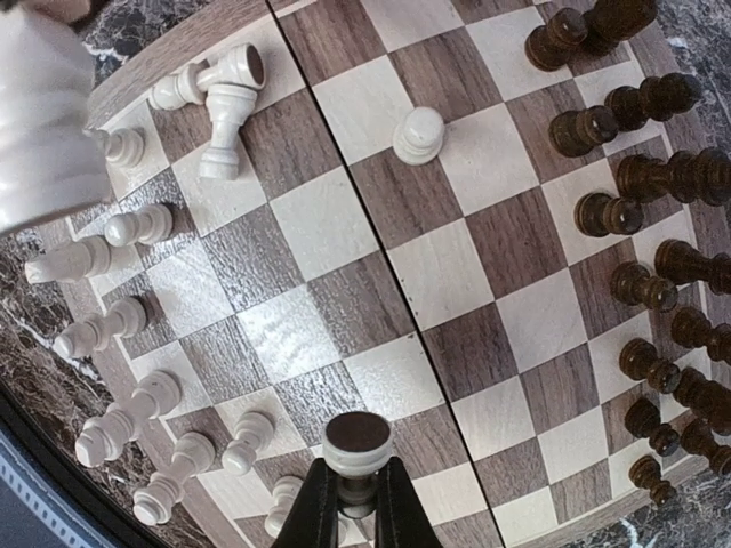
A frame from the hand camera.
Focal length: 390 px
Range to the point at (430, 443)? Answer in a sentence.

Looking through the camera, the point at (430, 443) is about 5.6 in away.

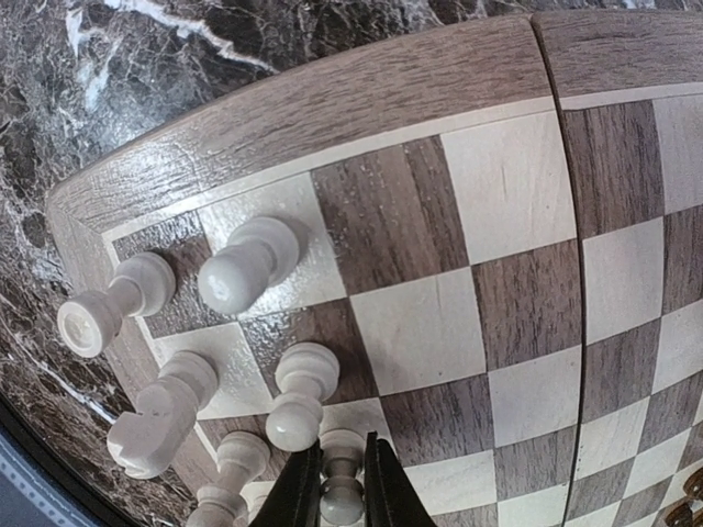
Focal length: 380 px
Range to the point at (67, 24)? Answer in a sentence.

Looking through the camera, the point at (67, 24) is about 3.7 in away.

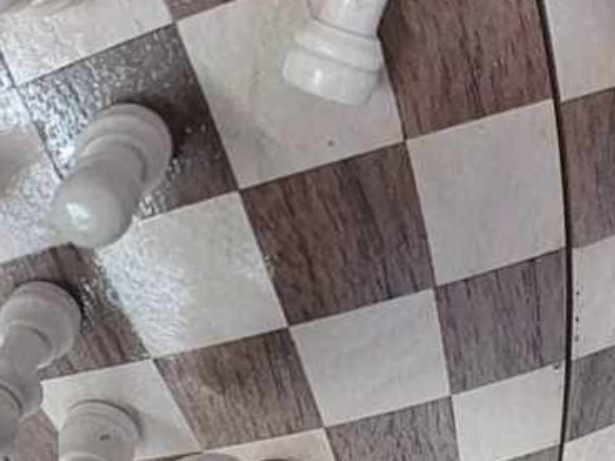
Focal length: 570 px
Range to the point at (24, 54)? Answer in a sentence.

Looking through the camera, the point at (24, 54) is about 3.3 in away.

